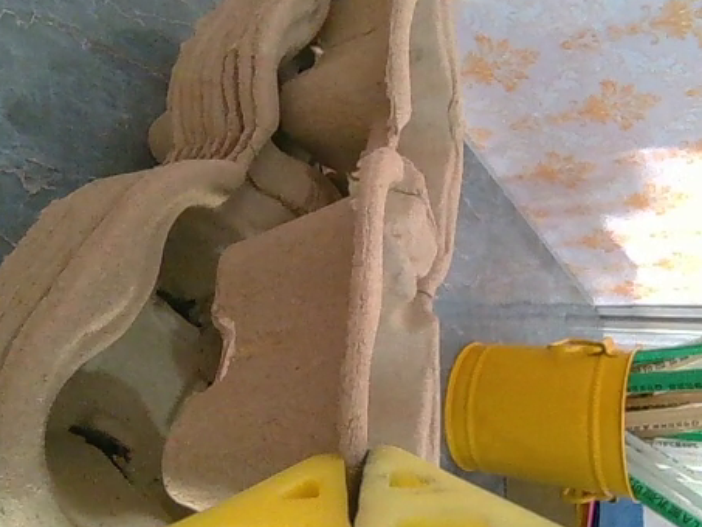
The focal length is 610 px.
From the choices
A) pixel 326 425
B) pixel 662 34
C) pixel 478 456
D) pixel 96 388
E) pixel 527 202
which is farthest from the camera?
pixel 527 202

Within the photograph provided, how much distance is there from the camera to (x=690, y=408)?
37.6 cm

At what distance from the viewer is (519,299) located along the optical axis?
534 mm

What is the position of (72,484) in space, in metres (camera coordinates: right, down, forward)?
(-0.061, 0.048, 0.134)

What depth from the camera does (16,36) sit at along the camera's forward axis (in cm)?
19.2

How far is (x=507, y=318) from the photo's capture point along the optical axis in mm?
509

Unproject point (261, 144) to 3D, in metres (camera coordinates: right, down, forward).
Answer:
(-0.024, -0.032, 0.165)

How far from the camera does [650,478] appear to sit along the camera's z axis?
1.207ft

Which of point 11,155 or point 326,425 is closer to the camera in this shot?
point 326,425

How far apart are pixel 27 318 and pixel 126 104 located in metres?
0.120

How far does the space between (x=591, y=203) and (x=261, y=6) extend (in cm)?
45.9

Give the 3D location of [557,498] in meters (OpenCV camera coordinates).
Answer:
(0.156, 0.178, 0.460)

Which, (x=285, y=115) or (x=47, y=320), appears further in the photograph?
(x=285, y=115)

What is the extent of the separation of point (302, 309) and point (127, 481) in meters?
0.072

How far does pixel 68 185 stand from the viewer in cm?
20.5

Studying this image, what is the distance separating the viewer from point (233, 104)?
0.169 metres

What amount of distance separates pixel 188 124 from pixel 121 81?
0.060 m

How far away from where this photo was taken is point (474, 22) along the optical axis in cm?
38.2

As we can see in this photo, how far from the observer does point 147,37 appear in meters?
0.232

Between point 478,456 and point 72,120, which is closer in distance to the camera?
point 72,120

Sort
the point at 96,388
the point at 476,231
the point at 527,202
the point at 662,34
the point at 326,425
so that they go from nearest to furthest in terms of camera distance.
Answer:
the point at 326,425
the point at 96,388
the point at 662,34
the point at 476,231
the point at 527,202

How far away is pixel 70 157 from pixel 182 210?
85mm

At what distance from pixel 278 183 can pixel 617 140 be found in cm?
38.0
